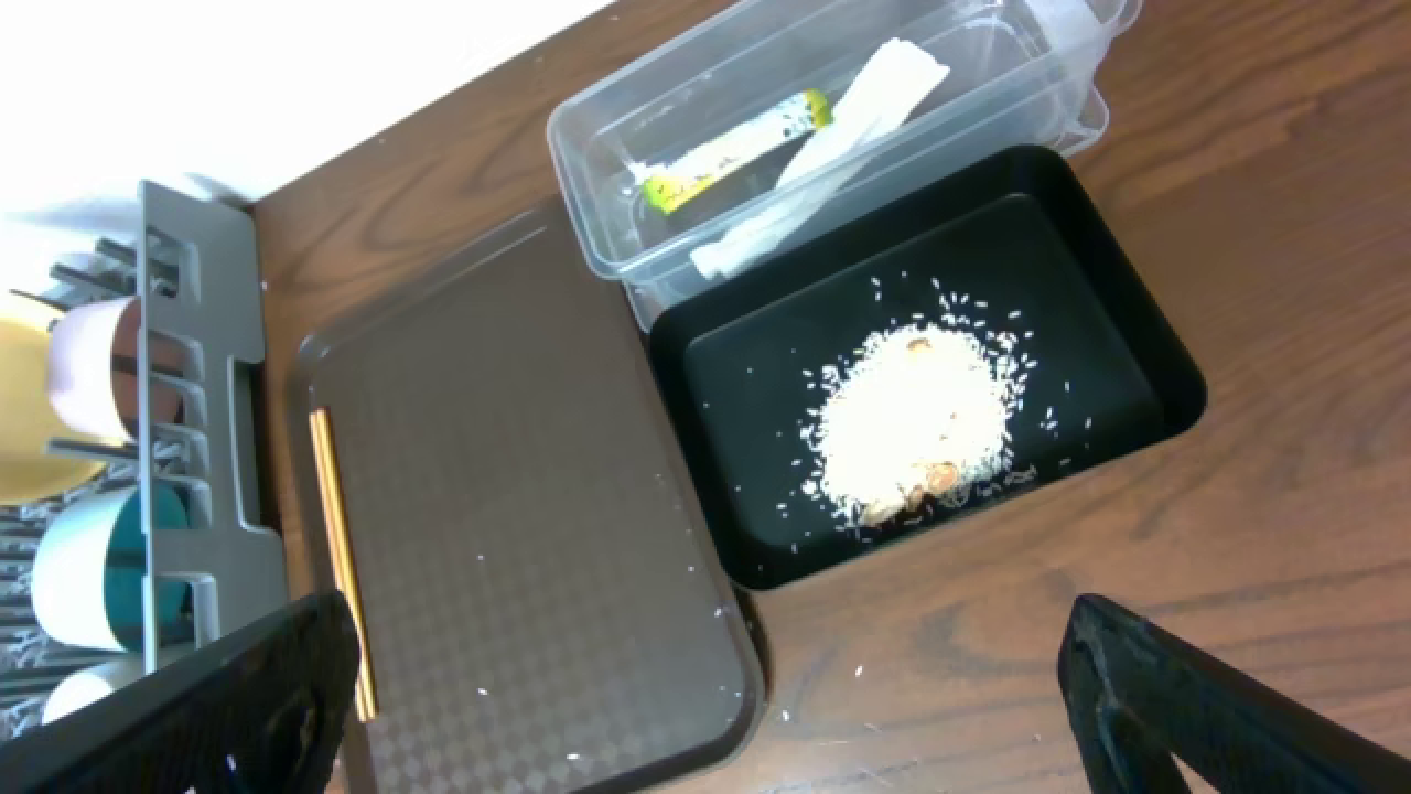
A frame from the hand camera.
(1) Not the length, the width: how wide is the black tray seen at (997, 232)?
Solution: 19.0 cm.
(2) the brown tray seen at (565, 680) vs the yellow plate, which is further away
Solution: The yellow plate.
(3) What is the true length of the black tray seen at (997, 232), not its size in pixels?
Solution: 28.0 cm.
